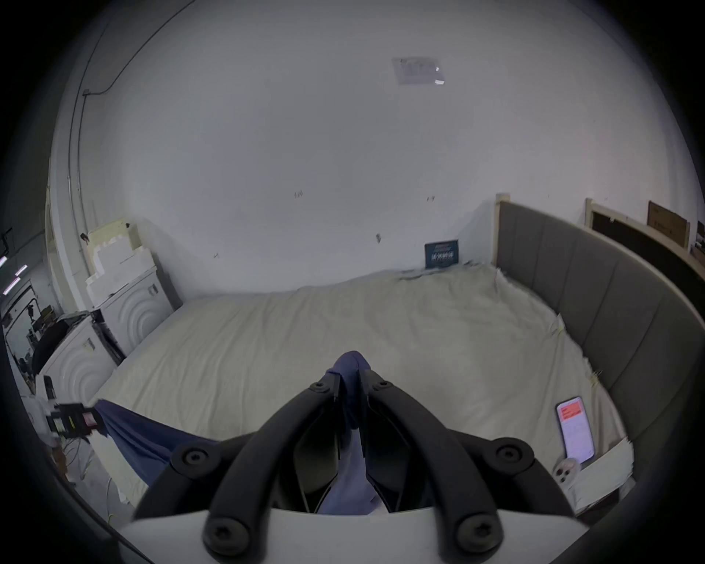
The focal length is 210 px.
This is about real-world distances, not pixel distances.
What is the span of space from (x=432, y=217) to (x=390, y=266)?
0.315 m

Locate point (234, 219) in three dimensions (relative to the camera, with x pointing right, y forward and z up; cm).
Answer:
(-65.4, 99.7, 35.1)

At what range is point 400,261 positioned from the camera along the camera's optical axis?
101.7 cm

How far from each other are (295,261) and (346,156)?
588mm

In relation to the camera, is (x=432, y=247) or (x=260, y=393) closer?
(x=260, y=393)

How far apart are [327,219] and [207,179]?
759mm

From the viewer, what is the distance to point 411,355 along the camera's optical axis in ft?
1.708

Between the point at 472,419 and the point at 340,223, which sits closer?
the point at 472,419

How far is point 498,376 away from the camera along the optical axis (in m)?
0.381

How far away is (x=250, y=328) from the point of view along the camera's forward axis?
789mm

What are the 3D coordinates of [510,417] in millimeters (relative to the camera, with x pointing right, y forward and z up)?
(324, 286, -277)

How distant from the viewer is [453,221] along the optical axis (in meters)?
0.898

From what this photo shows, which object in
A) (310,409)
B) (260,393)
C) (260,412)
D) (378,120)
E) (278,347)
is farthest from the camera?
(378,120)

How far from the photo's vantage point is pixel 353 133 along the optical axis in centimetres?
76.4

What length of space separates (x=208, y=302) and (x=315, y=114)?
123.5 centimetres

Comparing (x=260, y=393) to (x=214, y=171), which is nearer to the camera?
(x=260, y=393)

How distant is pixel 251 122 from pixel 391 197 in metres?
0.802

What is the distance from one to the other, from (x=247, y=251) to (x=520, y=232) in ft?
4.325

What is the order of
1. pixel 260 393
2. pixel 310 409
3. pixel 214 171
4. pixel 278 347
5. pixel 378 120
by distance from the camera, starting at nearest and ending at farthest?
pixel 310 409 → pixel 260 393 → pixel 278 347 → pixel 378 120 → pixel 214 171

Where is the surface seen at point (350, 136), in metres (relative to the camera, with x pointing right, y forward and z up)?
(-0.011, 0.772, 0.644)

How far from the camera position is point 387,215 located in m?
0.924

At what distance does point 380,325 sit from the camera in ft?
2.181

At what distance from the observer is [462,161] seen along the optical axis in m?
0.762
